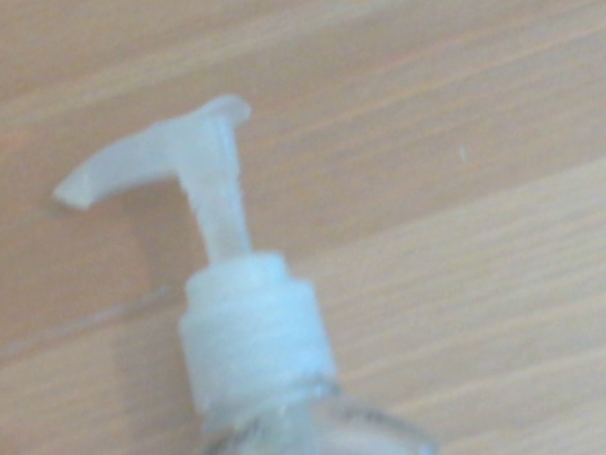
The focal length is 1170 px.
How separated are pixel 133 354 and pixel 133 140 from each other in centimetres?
4.4

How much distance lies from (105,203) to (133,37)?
0.121 ft

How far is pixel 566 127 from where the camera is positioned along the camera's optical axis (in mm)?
254

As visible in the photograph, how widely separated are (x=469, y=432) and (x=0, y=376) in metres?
0.09

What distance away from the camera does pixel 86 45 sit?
0.25 meters

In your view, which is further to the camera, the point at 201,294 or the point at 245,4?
the point at 245,4

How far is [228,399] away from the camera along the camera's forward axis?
0.680ft

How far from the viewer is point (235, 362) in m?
0.21

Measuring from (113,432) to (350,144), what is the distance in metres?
0.08

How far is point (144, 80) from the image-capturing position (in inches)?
9.84

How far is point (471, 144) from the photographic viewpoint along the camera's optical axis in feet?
0.83

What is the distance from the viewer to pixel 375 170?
9.79 inches

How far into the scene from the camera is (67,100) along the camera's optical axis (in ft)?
0.81

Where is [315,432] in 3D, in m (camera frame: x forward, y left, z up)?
(0.202, -0.002, -0.036)

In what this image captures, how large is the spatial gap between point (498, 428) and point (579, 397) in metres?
0.02

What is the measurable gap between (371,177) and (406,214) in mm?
11

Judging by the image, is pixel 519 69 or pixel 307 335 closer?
pixel 307 335

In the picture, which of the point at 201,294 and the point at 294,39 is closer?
the point at 201,294

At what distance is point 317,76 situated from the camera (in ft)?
0.83

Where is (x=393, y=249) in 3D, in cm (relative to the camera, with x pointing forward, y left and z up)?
(24.4, -1.9, -0.5)

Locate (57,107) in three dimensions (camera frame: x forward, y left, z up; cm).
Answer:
(24.6, 5.2, 2.5)
